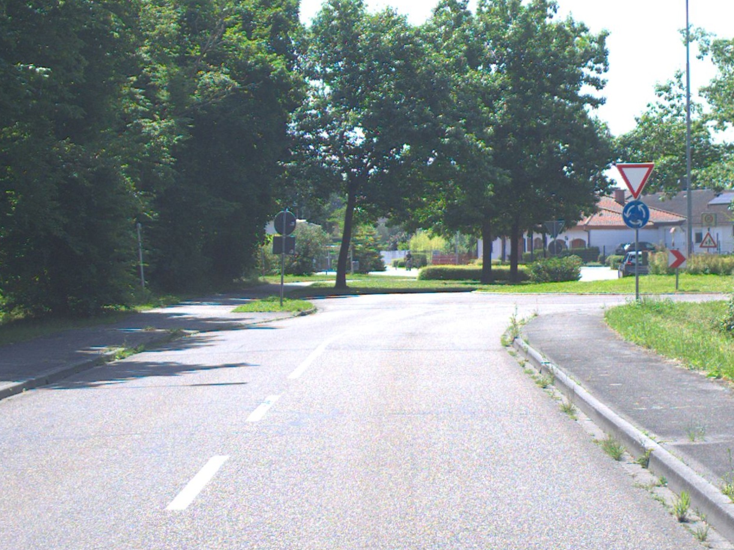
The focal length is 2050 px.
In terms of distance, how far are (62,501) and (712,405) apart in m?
7.26

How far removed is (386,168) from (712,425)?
55162mm

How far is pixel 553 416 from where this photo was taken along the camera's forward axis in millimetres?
18431

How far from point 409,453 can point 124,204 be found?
34.2 m

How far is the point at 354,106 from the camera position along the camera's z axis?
7014 centimetres

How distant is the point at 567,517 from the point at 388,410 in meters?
7.32

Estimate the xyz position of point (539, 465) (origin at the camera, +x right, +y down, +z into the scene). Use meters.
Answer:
(1.20, 1.33, 14.31)

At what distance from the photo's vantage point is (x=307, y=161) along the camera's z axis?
228 feet

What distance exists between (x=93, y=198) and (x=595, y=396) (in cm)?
2951

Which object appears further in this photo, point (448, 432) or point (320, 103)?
point (320, 103)

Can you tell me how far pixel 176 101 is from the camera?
2407 inches

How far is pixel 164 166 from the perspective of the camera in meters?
58.3

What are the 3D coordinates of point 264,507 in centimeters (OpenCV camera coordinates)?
(-60, 136, 1207)

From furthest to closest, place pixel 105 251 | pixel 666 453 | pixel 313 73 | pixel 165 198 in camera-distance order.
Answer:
pixel 313 73
pixel 165 198
pixel 105 251
pixel 666 453

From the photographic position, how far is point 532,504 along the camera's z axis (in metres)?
12.2

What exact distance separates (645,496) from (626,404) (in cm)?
591

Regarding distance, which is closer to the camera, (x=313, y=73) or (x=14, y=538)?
(x=14, y=538)

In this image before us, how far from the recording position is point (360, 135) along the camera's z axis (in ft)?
235

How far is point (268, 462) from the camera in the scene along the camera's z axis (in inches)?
568

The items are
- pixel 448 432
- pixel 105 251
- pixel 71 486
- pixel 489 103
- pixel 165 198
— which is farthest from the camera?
pixel 489 103

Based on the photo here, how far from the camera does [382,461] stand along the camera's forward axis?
14550 mm

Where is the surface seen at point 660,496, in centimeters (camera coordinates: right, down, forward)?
(179, 134, 1248)

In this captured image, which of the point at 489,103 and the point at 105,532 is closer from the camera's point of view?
the point at 105,532
